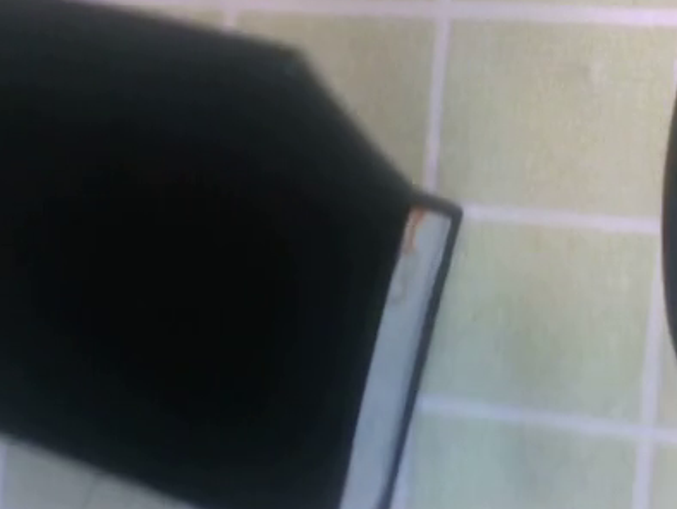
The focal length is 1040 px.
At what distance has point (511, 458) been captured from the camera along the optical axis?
0.207 m

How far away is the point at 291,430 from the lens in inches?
7.55

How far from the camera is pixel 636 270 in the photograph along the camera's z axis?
200 mm

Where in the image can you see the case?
(140, 229)

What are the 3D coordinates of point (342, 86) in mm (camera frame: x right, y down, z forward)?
(1, -35, 223)

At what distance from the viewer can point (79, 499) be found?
0.807 ft

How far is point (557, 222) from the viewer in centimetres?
20.6

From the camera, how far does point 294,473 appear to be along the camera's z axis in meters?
0.190

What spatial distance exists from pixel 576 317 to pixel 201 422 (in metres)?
0.076

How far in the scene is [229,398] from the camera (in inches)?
7.83

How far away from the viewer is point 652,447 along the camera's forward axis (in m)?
0.197

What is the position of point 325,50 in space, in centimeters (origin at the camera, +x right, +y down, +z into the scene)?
(-0.3, -4.3, 22.4)

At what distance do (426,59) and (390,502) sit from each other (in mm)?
93

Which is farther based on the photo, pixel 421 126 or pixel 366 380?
pixel 421 126

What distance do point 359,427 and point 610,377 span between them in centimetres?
5.1

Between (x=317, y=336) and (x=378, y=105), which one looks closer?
(x=317, y=336)

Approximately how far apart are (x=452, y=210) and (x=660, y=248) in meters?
0.042
